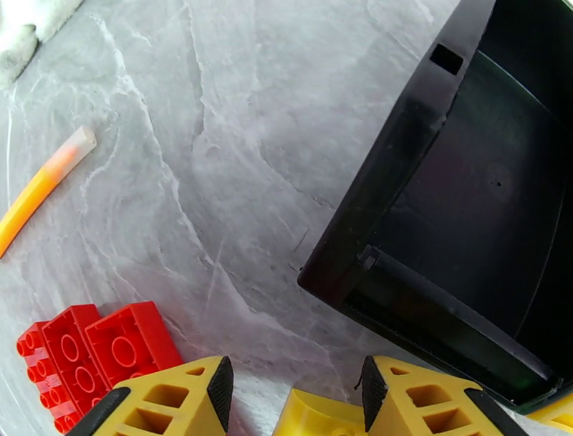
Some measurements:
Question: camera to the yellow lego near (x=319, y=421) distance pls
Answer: Around 9.6 centimetres

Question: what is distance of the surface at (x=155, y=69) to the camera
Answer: Around 14.4 centimetres

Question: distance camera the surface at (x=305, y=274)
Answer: Around 8.7 centimetres

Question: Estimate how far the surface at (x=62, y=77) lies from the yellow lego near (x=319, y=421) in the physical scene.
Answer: Around 26.5 centimetres

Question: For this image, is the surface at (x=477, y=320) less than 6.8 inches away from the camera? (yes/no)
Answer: Yes

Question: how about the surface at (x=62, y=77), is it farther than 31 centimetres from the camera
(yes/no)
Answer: No

